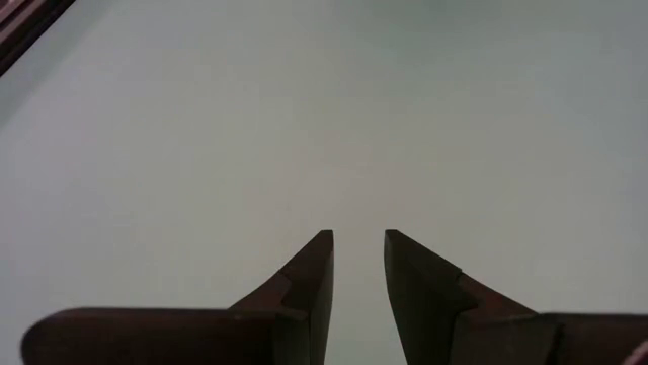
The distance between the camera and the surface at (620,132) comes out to 287 mm.
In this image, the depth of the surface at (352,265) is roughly 224 mm.
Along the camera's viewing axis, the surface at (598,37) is 326 mm out.
